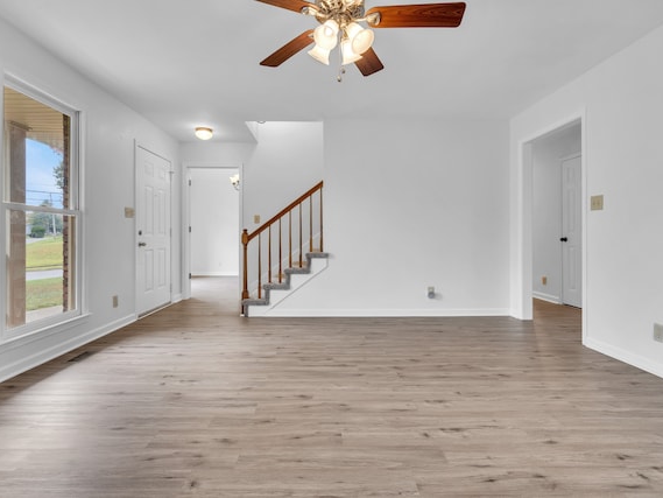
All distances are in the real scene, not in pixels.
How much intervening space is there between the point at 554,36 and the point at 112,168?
421cm

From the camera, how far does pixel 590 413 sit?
2122 mm

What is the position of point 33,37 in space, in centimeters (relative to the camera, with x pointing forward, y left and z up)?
(276, 226, 160)

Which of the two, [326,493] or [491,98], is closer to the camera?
[326,493]

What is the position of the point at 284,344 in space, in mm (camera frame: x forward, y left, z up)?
(3497, 442, -901)

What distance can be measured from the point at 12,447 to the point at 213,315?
310 centimetres

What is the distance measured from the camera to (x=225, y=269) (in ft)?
32.8

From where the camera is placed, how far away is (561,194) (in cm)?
583

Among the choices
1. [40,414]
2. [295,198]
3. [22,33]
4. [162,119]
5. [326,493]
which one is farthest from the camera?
[295,198]

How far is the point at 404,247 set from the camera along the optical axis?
4.79m

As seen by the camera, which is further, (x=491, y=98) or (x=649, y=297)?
(x=491, y=98)

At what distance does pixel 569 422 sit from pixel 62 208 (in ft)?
13.2

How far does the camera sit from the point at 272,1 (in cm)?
193

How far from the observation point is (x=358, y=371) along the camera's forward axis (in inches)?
110

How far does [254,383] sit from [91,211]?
2444 millimetres

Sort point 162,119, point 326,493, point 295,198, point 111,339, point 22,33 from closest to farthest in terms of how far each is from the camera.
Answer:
point 326,493, point 22,33, point 111,339, point 162,119, point 295,198

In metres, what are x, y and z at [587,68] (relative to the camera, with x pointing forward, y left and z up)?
(3.36, -2.27, 1.60)

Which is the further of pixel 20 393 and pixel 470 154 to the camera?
pixel 470 154

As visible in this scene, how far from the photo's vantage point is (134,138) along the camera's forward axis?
14.4 feet

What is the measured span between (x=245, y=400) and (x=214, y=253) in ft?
26.9

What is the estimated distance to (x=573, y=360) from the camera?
3.05 meters

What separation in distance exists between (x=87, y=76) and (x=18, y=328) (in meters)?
2.31

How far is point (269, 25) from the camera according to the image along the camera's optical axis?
8.62ft
